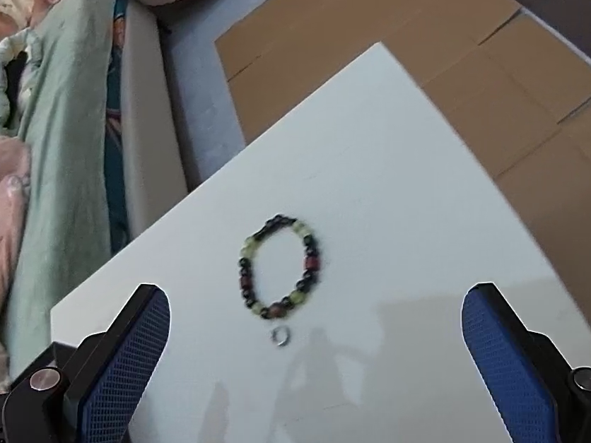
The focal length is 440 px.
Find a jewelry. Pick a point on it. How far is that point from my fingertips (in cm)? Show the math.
Where the fingertips would meet: pixel (316, 295), depth: about 12.9 cm
Jewelry: pixel (312, 263), depth: about 25.6 cm
Ahead = object depth - fingertip depth = 25.6 - 12.9 = 12.7 cm
Right of the fingertips: about -0.2 cm
Down from the fingertips: about 1.6 cm
Total distance = sqrt(ahead^2 + right^2 + down^2) = sqrt(12.7^2 + (-0.2)^2 + 1.6^2) = 12.8 cm
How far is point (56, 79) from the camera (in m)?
0.795
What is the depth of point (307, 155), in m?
0.300
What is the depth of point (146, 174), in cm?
81.1
